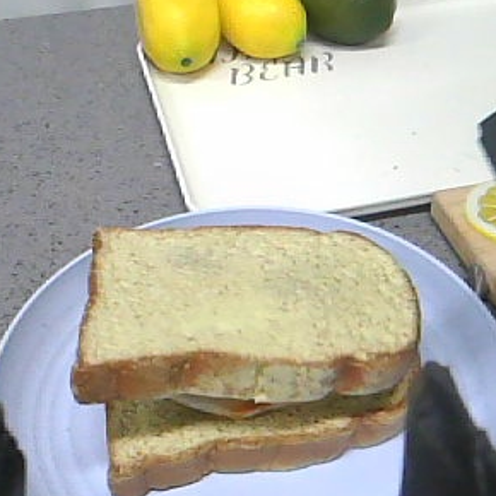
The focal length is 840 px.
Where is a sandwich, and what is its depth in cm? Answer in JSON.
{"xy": [245, 348], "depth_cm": 33.1}
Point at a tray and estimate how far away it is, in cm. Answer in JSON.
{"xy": [354, 130], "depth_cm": 56.1}
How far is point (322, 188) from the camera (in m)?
0.512
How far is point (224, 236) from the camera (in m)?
0.401
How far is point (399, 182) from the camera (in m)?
0.514
